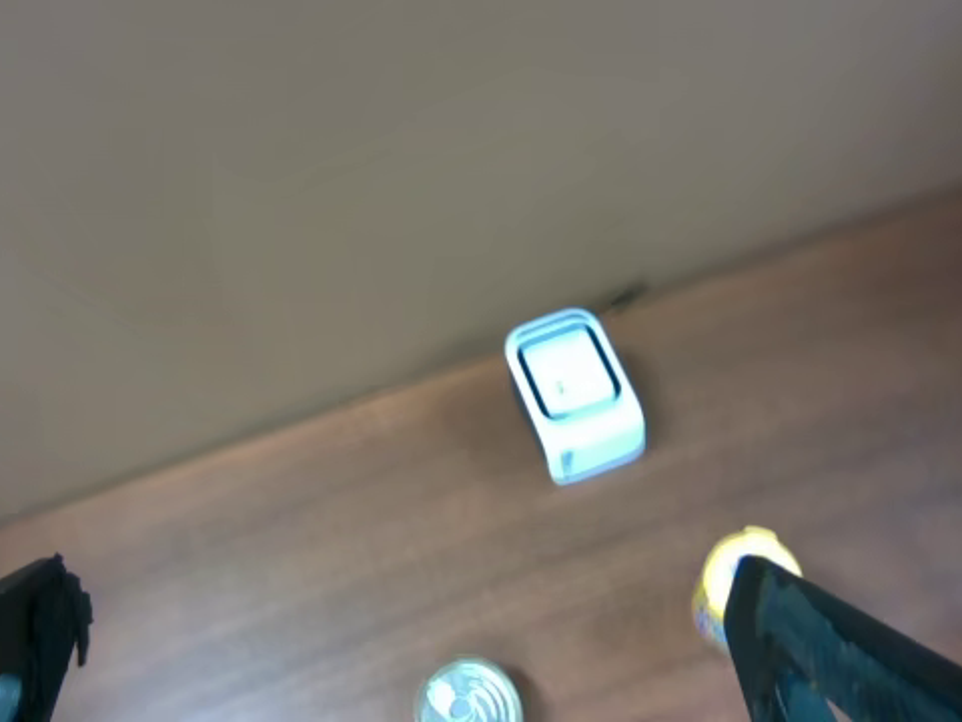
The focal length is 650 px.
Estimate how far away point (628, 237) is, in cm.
63.1
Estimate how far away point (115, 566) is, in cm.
64.7
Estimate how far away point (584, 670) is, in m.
0.493
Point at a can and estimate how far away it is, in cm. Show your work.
Pixel: (467, 692)
Edges: (421, 689), (516, 689)
Span in the image = 516 - 421 = 95 px
Actual span ≈ 6.9 cm
Depth = focal length · actual span / span in the image = 650 · 6.9 / 95 = 47.2 cm
